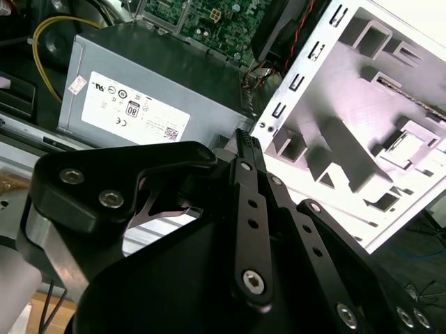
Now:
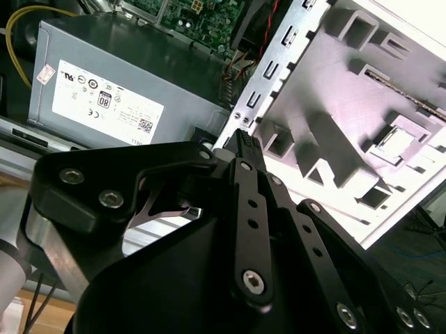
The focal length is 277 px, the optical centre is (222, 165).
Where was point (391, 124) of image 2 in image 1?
[401, 129]
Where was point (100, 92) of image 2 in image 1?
[129, 102]
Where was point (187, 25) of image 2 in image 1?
[205, 34]
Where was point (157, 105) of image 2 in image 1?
[183, 114]
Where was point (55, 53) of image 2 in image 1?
[87, 65]
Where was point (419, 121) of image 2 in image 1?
[429, 126]
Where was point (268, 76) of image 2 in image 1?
[294, 88]
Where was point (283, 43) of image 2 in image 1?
[309, 57]
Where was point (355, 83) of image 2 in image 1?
[367, 89]
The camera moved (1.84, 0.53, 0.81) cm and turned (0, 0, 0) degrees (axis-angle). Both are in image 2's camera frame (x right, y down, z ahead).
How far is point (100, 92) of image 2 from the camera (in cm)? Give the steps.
In image 1: (129, 102)
Lens distortion: small
Without the rotation = (129, 102) rotated by (0, 0, 0) degrees = (129, 102)
Shift in x = 129 - 100 = 29 px
Pixels from centre = 129 - 222 = -93 px
Depth = (focal length * move right - pixels from centre * move ahead) / shift = (277 * 1.84 - (-93) * 0.81) / 29 = (509.68 - (-75.33)) / 29 = 585.01 / 29 = 20.2 cm
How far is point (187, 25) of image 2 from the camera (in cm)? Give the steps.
In image 1: (205, 34)
Lens distortion: small
Without the rotation = (205, 34) rotated by (0, 0, 0) degrees = (205, 34)
Shift in x = 205 - 187 = 18 px
Pixels from centre = 205 - 222 = -17 px
Depth = (focal length * move right - pixels from centre * move ahead) / shift = (277 * 1.84 - (-17) * 0.81) / 18 = (509.68 - (-13.77)) / 18 = 523.45 / 18 = 29.1 cm
